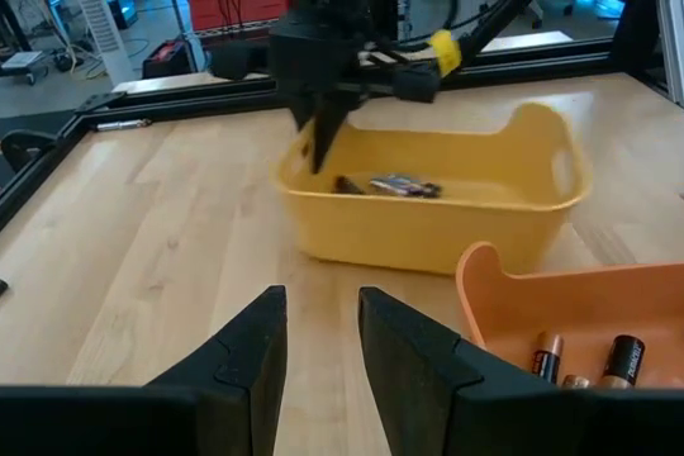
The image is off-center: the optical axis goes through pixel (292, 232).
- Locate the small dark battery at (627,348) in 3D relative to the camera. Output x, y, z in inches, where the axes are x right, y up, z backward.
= [7.3, -2.5, -8.8]
